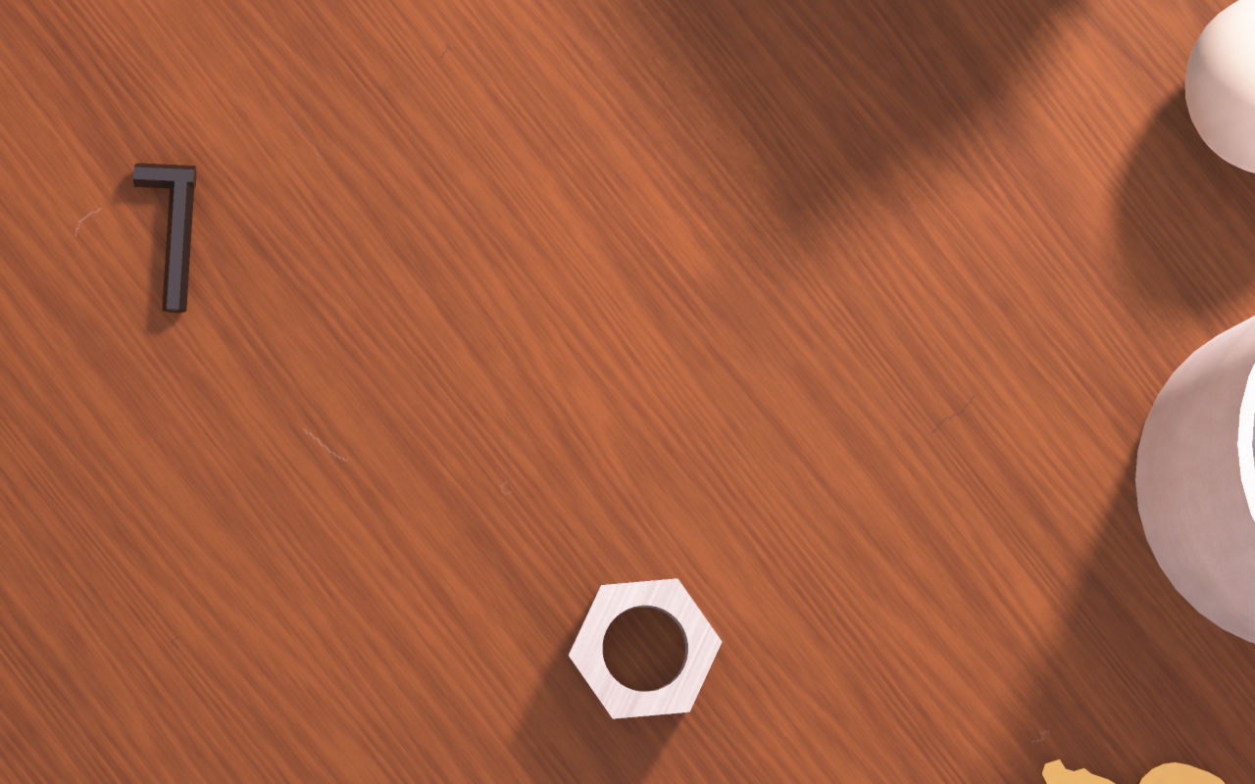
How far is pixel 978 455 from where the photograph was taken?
669 mm

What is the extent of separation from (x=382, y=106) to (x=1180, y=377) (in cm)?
20.9

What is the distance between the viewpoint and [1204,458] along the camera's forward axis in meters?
0.596

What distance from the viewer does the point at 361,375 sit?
66.8 centimetres

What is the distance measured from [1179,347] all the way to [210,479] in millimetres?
243

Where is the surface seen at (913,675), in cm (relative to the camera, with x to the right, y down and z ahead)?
(7.0, 7.0, 66.3)

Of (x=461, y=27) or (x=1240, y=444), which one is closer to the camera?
(x=1240, y=444)

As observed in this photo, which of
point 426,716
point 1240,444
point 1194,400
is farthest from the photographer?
point 426,716

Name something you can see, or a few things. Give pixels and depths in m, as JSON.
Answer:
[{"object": "nut", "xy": [692, 633], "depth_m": 0.646}]

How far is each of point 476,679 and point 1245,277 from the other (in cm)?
21.7

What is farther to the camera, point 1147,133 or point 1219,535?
point 1147,133

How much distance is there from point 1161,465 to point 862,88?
12.2 centimetres

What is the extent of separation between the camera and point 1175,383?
0.656m

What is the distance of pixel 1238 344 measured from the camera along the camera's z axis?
601mm

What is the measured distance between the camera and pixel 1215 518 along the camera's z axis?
1.953 feet

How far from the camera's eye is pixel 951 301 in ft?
2.207

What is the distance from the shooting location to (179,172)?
66.7cm

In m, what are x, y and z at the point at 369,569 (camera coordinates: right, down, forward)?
(-0.064, 0.044, 0.663)
